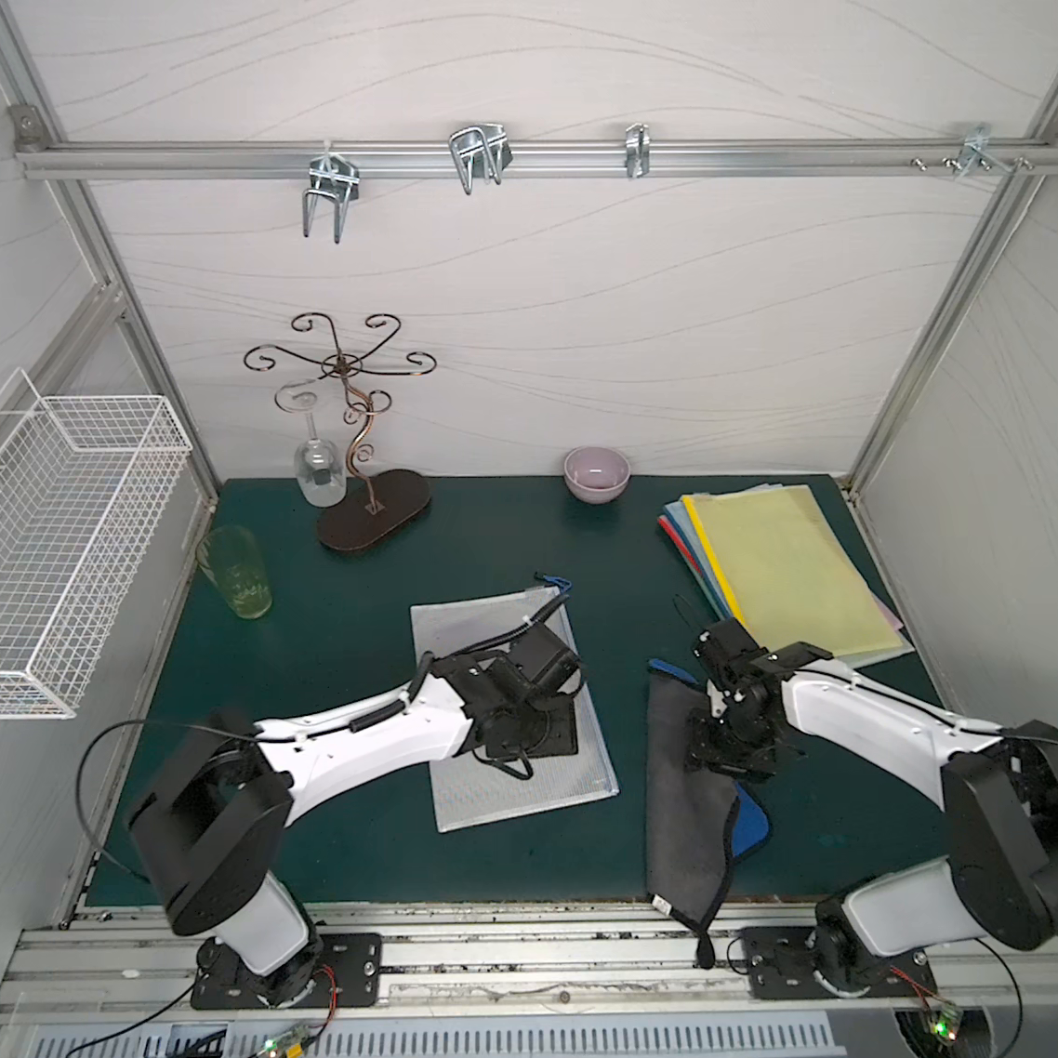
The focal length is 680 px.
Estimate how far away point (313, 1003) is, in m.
0.725
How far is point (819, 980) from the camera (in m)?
0.733
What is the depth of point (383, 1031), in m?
0.716
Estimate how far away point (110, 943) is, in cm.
78.0
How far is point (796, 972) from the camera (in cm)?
74.4
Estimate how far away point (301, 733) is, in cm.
48.2
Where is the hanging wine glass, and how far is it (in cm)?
(318, 480), 99.5 cm
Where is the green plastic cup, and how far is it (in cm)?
(231, 560), 100.9 cm
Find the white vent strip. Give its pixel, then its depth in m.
(757, 1035), 0.717 m
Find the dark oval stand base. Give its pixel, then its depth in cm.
(376, 510), 118.5 cm
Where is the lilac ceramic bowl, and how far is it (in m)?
(593, 476), 1.214 m
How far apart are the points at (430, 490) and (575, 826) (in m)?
0.613
